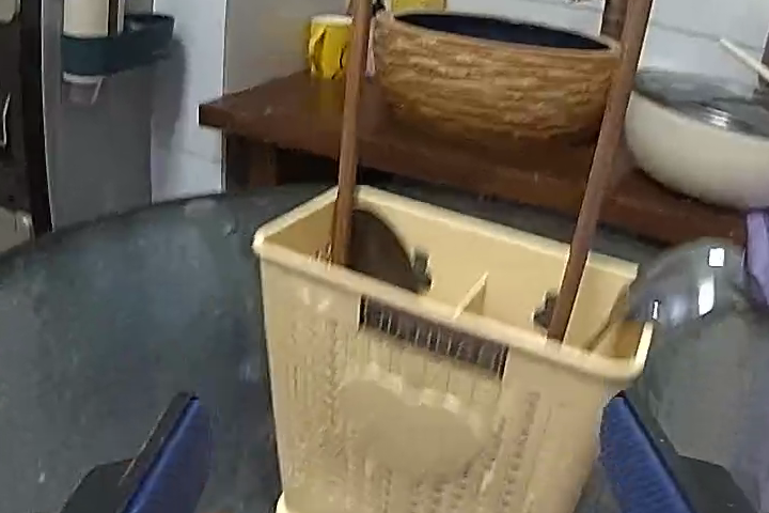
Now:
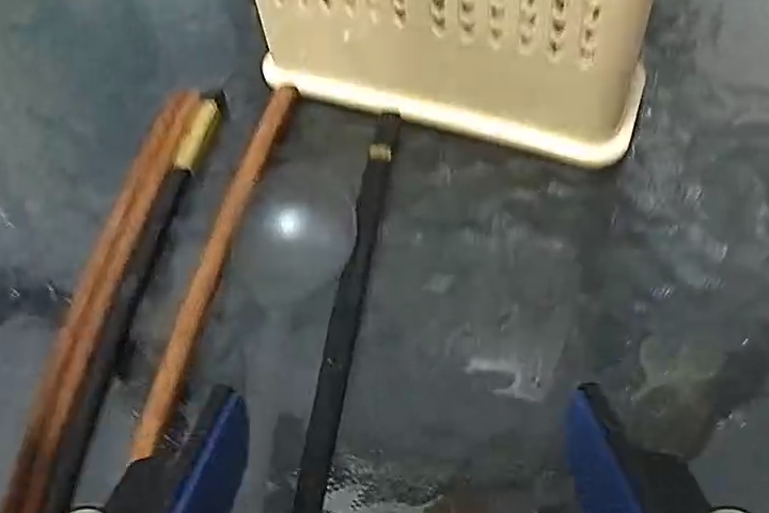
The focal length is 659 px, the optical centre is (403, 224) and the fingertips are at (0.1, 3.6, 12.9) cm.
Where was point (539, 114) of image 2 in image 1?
out of view
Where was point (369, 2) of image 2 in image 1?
[362, 508]
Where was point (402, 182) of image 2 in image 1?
out of view
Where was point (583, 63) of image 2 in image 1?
out of view
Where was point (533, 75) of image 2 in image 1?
out of view
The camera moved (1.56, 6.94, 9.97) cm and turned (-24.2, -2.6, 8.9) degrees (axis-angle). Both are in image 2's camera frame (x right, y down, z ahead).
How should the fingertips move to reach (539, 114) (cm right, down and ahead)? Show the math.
Match in image 1: out of view, so can't triangulate
Depth ≈ 19.7 cm
Right of the camera ≈ 4.2 cm
Down from the camera ≈ -3.4 cm
Offset = (right, down, depth) − fingertips = (4.2, -3.4, 19.7) − (0.1, 3.6, 12.9) = (4.1, -7.0, 6.8) cm
Would closing now pinch that exact spot? no
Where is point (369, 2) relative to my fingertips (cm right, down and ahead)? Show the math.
Match in image 1: (362, 508)
Lens distortion: too large to triangulate
Depth ≈ 19.2 cm
Right of the camera ≈ -1.0 cm
Down from the camera ≈ -6.7 cm
Offset = (right, down, depth) − fingertips = (-1.0, -6.7, 19.2) − (0.1, 3.6, 12.9) = (-1.1, -10.3, 6.3) cm
Would closing now pinch that exact spot? no
